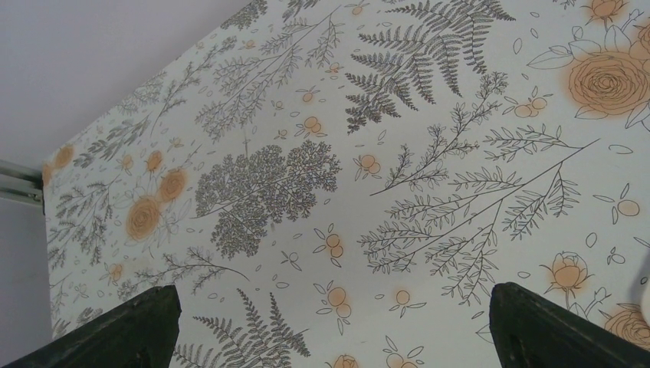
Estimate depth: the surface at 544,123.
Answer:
Roughly 20.3 cm.
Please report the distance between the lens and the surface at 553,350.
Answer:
Estimated at 7.0 cm.
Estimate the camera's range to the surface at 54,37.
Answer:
Estimated at 30.1 cm.
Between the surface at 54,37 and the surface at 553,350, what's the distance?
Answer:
It's about 41.3 cm.
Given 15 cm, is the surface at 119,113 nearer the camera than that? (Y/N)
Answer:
N
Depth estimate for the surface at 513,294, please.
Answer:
Estimated at 8.4 cm.
